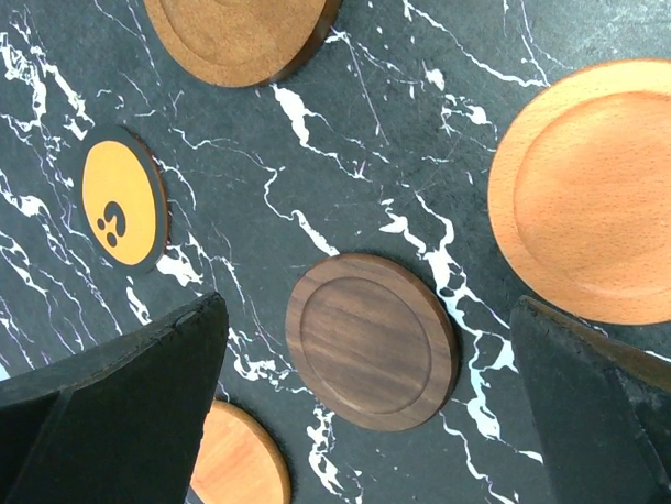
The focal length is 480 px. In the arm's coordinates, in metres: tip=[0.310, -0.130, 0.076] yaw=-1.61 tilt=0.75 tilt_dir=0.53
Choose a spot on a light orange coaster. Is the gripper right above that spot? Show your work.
Light orange coaster: at (638, 186)
Where the gripper would land: (434, 254)
Offset right in the picture ≈ 0.073 m
Offset up in the picture ≈ 0.034 m
Picture right, in the arm's axes = (cos(yaw), sin(yaw)) = (cos(-1.61), sin(-1.61)) = (-0.039, -0.999)
Picture up, in the arm's axes = (-sin(yaw), cos(yaw)) = (0.999, -0.039)
Move = offset right × picture right + offset up × picture up = 0.073 × (-0.039, -0.999) + 0.034 × (0.999, -0.039) = (0.031, -0.074) m
Goal = tip + move = (0.310, -0.130) + (0.031, -0.074) = (0.341, -0.204) m
Length of the move = √(0.031² + (-0.074)²) = 0.080 m
Lined up (within 0.02 m)? 0.080 ≥ 0.02, so no
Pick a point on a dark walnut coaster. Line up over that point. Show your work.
Dark walnut coaster: at (372, 346)
Where the gripper would land: (434, 254)
Offset right in the picture ≈ -0.027 m
Offset up in the picture ≈ -0.047 m
Picture right, in the arm's axes = (cos(yaw), sin(yaw)) = (cos(-1.61), sin(-1.61)) = (-0.039, -0.999)
Picture up, in the arm's axes = (-sin(yaw), cos(yaw)) = (0.999, -0.039)
Move = offset right × picture right + offset up × picture up = -0.027 × (-0.039, -0.999) + (-0.047) × (0.999, -0.039) = (-0.046, 0.029) m
Goal = tip + move = (0.310, -0.130) + (-0.046, 0.029) = (0.264, -0.101) m
Length of the move = √((-0.046)² + 0.029²) = 0.054 m
Already lined up (within 0.02 m)? 0.054 ≥ 0.02, so no
